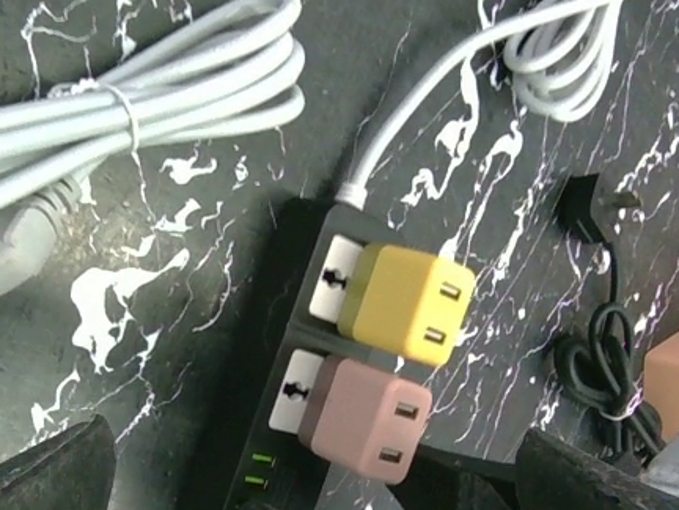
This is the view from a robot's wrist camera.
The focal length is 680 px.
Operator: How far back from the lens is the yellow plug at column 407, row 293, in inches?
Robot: 10.2 inches
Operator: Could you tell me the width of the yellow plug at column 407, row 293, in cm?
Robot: 4.7 centimetres
